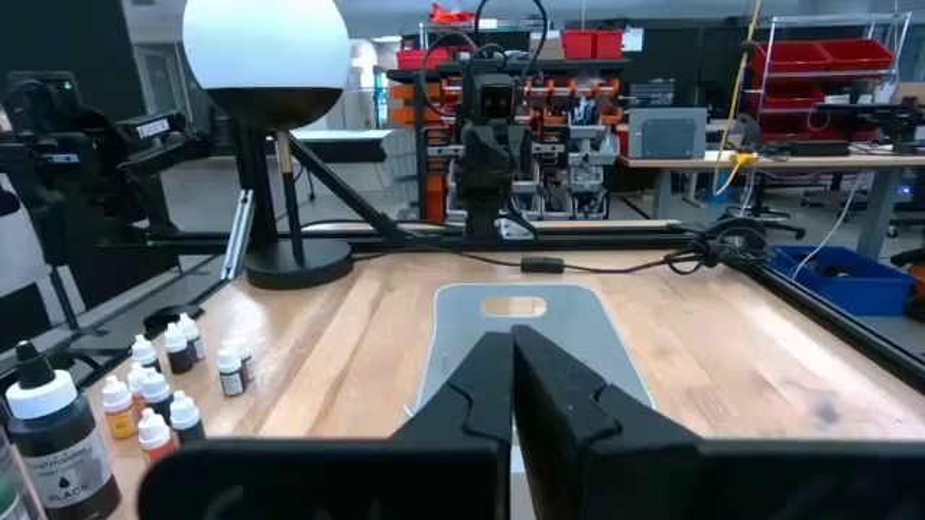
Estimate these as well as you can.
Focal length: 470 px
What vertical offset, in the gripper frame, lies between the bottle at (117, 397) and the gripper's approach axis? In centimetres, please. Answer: 16.2cm down
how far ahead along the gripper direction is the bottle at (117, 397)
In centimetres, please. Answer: Approximately 19.5cm
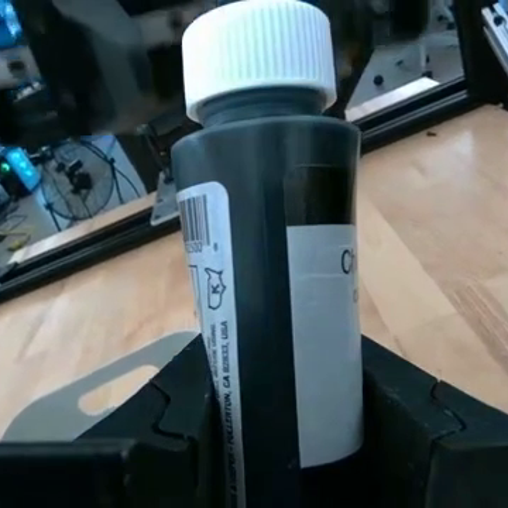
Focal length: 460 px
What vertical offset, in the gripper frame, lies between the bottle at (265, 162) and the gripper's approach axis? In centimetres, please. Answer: 4.5cm up
